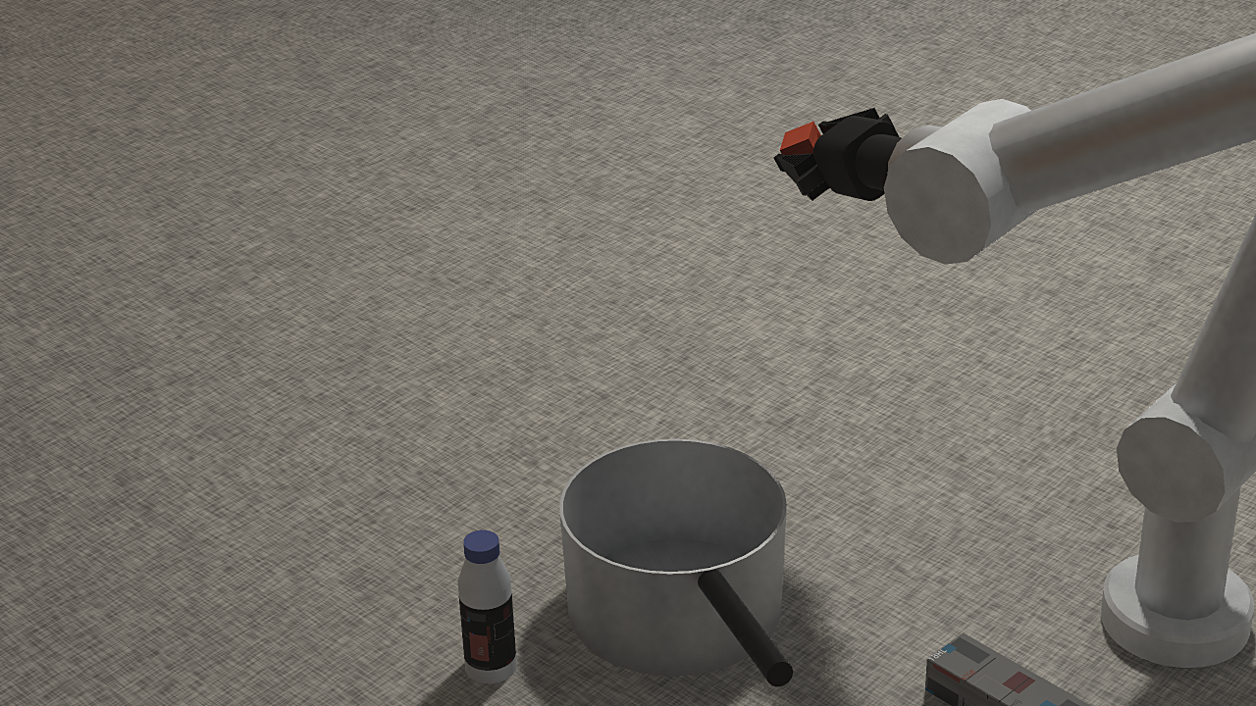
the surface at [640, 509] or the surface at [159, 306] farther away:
the surface at [159, 306]
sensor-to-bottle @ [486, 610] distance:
1.8 metres
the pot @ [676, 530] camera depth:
2.0 metres
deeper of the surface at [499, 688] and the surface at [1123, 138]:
the surface at [499, 688]
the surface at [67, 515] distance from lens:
2.1 metres
